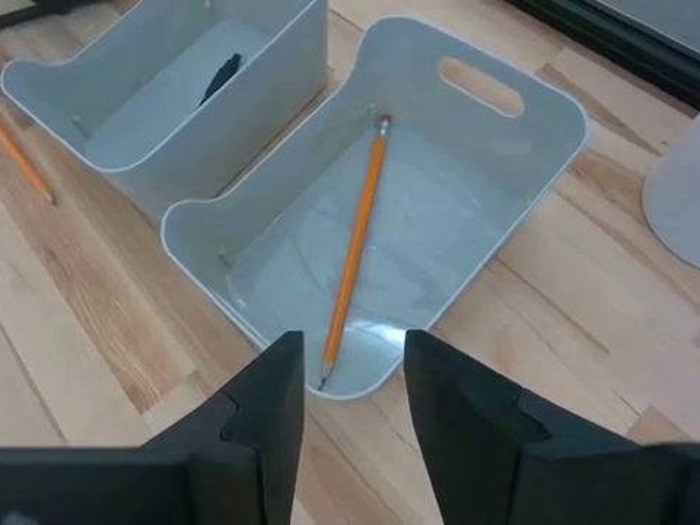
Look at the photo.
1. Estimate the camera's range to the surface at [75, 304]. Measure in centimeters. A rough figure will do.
31 cm
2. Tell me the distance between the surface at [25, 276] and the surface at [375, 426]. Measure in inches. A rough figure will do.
10 in
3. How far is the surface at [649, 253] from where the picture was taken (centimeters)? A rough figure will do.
30 cm
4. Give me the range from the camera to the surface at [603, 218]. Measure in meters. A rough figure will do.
0.31 m
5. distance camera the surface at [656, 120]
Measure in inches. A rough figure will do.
13 in
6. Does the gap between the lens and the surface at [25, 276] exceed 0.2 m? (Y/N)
Y
